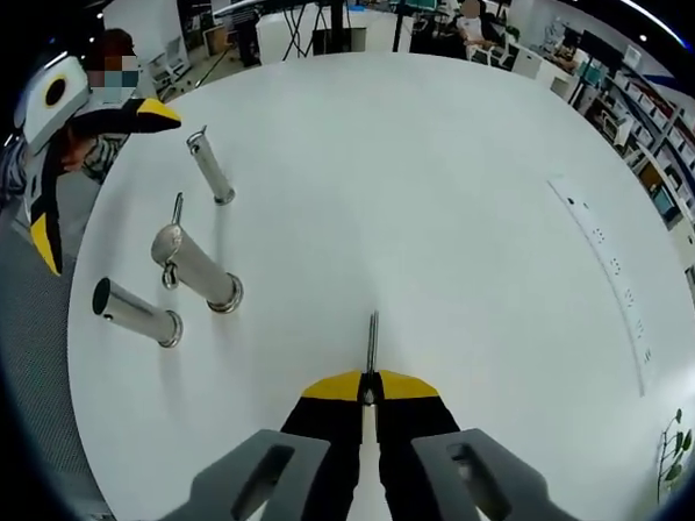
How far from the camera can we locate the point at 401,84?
29.1 cm

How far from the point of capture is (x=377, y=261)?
0.503 ft

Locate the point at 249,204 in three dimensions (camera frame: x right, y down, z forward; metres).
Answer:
(-0.076, -0.044, 0.176)

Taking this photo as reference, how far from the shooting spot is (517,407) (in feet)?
0.346

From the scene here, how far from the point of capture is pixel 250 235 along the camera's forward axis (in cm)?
16.3

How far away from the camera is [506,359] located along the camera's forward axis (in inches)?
4.77

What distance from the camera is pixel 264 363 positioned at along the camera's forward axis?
12.4 cm

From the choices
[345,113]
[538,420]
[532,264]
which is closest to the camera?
[538,420]

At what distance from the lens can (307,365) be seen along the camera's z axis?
124mm

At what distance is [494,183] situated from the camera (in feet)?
0.630

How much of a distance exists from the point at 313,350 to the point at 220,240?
103 millimetres

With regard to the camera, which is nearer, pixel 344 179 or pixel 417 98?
pixel 344 179

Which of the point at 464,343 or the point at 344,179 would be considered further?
the point at 344,179

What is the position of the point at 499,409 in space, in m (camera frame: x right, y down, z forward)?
(0.090, 0.090, 0.107)

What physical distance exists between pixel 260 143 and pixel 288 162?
49 millimetres

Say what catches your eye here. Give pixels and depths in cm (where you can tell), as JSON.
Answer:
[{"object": "white power strip", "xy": [622, 284]}, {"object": "thin cotter pin", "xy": [372, 336], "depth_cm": 13.1}]

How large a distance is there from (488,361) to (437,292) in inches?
2.16

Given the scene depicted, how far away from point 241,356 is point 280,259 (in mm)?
65
